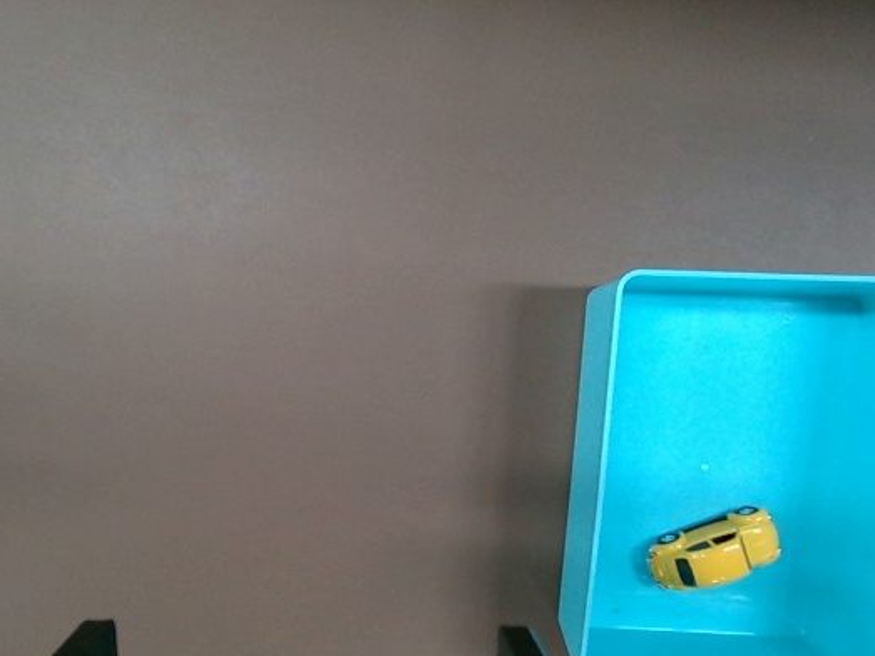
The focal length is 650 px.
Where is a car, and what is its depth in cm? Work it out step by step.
Pixel: (716, 551)
Edges: (652, 573), (777, 530)
Size in pixels = sqrt((777 - 652)^2 + (573 - 530)^2) = 132 px
Physical size ≈ 10.6 cm
Depth = focal length * physical size / size in pixels = 650 * 10.6 / 132 = 52.2 cm
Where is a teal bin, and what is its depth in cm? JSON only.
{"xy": [731, 392], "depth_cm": 53.8}
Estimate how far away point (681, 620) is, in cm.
56.9
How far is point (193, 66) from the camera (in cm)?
52.5
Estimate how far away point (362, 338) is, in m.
0.550
